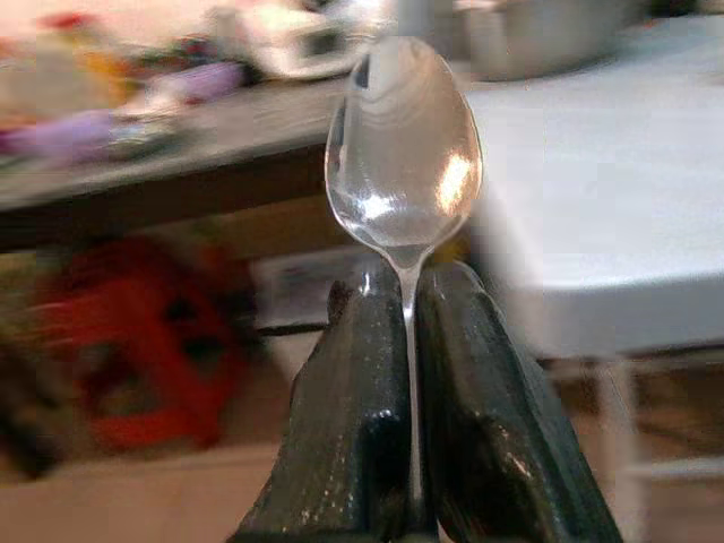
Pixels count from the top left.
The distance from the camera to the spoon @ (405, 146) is 11.7 cm.
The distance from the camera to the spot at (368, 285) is 9.0 cm.
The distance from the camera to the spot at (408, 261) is 10.8 cm.
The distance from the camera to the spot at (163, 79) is 106.2 cm.
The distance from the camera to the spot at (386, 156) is 11.7 cm.
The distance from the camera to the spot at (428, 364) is 7.2 cm.
